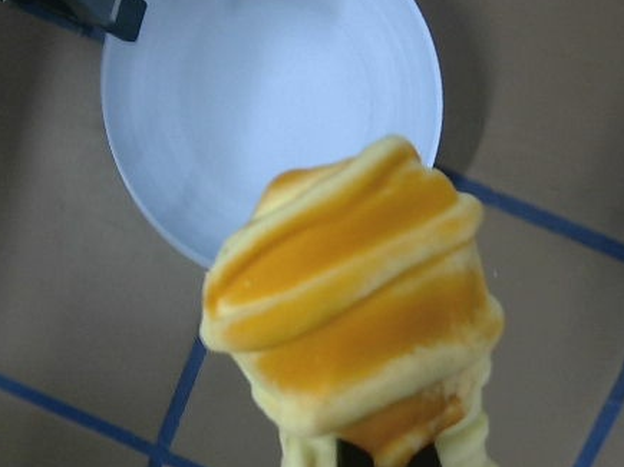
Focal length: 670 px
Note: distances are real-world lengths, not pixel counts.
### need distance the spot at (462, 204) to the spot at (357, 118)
My estimate is 249 mm.

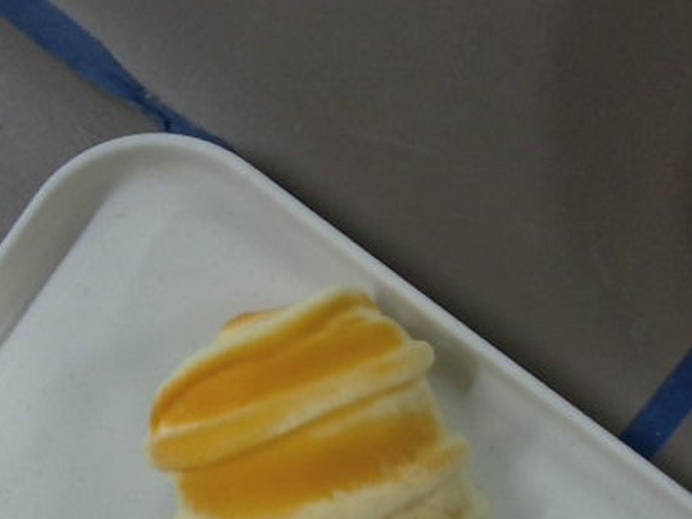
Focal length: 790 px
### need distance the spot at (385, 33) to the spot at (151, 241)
My estimate is 75 mm.

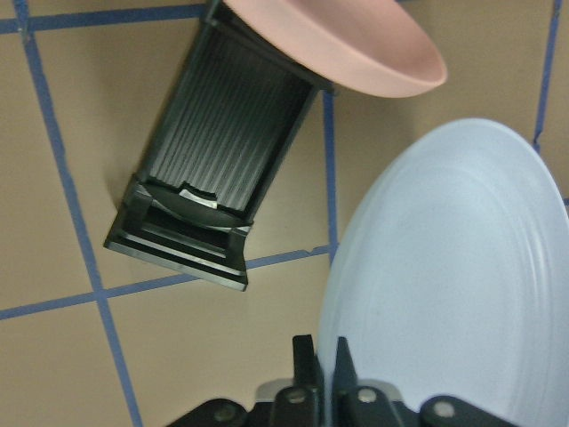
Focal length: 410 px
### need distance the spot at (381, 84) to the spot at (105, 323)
My estimate is 343 mm.

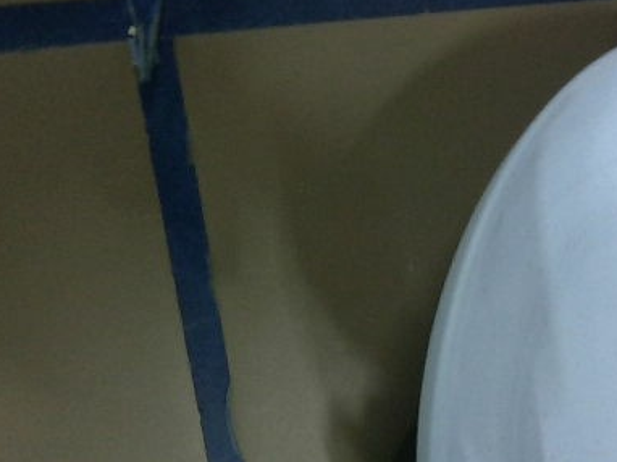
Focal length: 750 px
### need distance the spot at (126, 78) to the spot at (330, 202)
My estimate is 58 mm.

